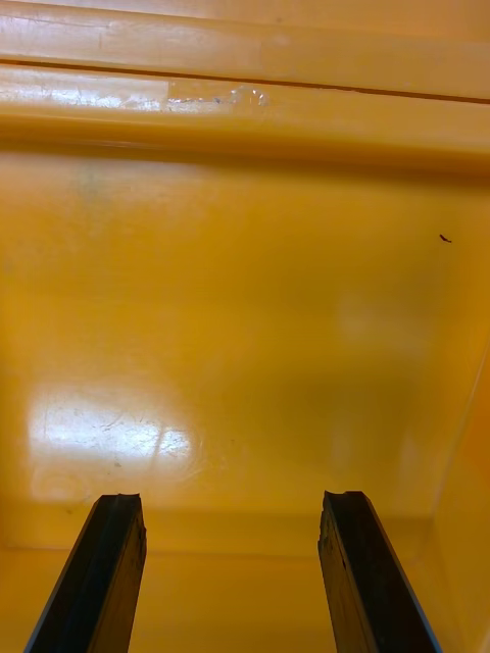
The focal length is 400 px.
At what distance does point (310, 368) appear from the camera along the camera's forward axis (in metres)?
0.23

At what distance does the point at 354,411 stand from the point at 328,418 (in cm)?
1.7

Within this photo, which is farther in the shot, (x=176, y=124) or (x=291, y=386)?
(x=291, y=386)

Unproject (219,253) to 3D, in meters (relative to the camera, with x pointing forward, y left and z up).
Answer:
(0.208, 0.008, 0.033)

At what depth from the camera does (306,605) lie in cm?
25.7

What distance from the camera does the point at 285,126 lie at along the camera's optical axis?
5.11 inches

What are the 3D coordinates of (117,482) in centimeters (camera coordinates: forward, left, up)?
(25.9, 7.6, -10.7)

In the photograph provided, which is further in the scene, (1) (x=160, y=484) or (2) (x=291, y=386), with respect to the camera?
(1) (x=160, y=484)

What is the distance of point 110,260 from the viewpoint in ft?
0.68

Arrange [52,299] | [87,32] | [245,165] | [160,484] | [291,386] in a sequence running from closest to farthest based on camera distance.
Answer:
[87,32] < [245,165] < [52,299] < [291,386] < [160,484]

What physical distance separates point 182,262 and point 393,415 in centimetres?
15.7

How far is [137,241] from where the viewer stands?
8.06 inches

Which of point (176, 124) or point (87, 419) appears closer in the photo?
point (176, 124)

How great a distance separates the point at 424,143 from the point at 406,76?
0.84 inches

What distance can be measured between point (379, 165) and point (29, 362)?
0.703 feet

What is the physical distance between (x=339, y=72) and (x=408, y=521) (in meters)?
0.28

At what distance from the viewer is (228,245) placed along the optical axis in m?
0.21

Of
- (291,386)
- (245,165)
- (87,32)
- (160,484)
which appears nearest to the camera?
(87,32)

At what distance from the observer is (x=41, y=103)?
5.01 inches

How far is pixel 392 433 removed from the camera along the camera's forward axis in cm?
24.9

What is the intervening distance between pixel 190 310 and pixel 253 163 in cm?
8.2

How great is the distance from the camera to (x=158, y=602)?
258 mm

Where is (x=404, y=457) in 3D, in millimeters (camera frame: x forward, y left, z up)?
(256, -109, -90)
